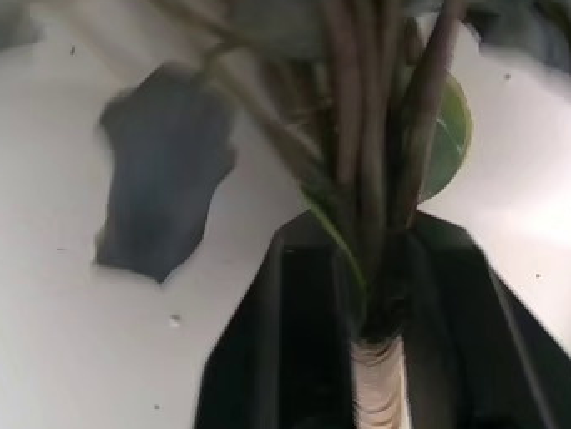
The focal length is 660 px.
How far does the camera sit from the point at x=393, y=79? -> Around 8.5 centimetres.
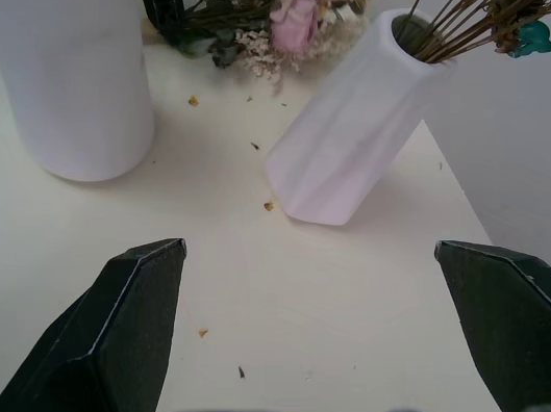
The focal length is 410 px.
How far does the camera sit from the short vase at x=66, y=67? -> Around 18.3 centimetres.
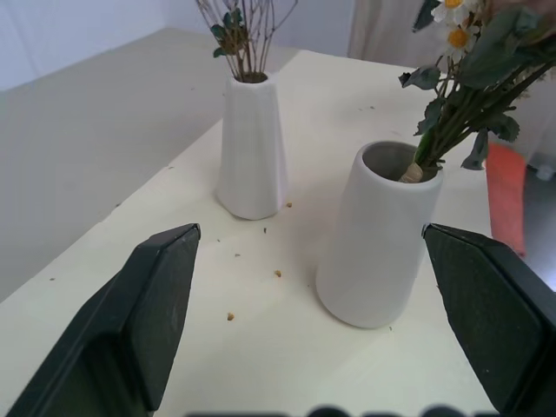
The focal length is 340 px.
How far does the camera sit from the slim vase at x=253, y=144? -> Around 32.3 centimetres.
